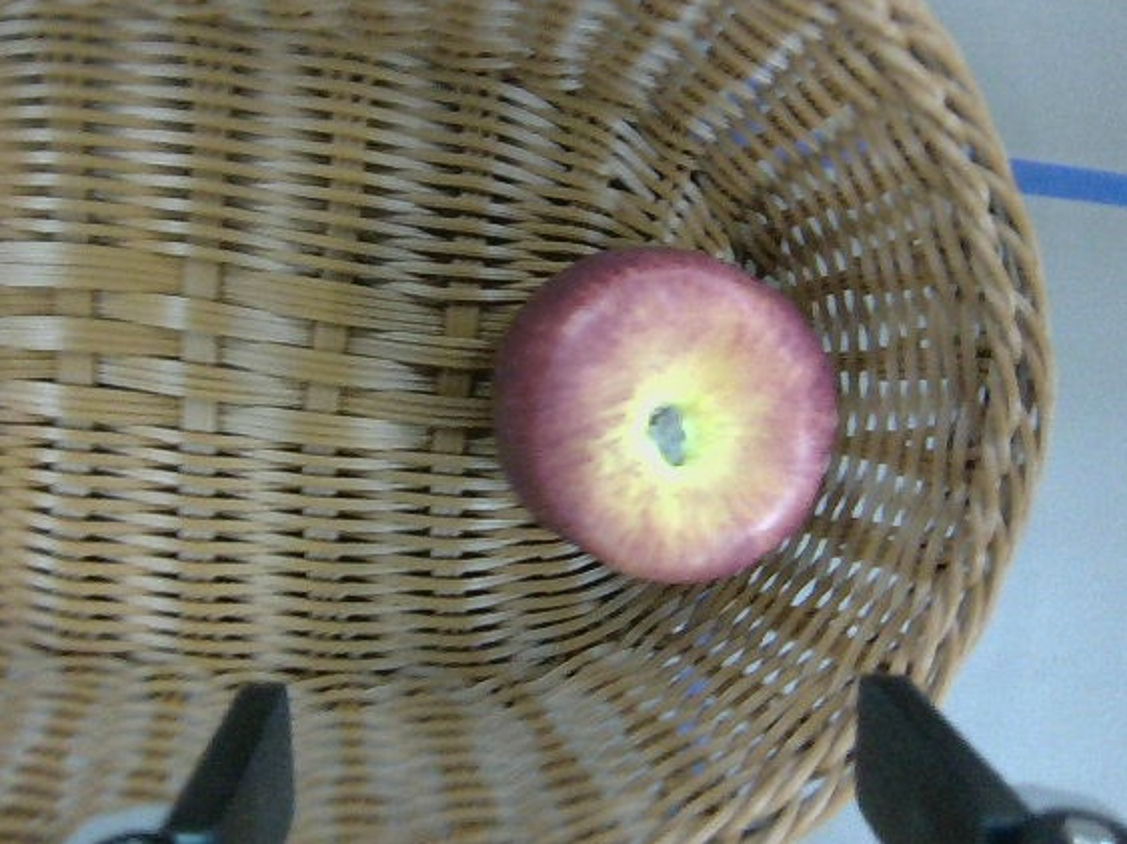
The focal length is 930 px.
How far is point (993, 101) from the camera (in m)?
0.28
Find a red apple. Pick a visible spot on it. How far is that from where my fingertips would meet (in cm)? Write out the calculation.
Where the fingertips would meet: at (567, 700), depth ≈ 16.0 cm
Red apple: at (665, 387), depth ≈ 19.7 cm
Ahead = object depth - fingertip depth = 19.7 - 16.0 = 3.7 cm
Right of the fingertips ≈ 2.3 cm
Down from the fingertips ≈ -5.3 cm
Straight-line distance = √(ahead² + right² + down²) = √(3.7² + 2.3² + (-5.3)²) = 6.9 cm
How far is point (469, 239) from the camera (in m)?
0.25
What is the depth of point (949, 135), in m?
0.21
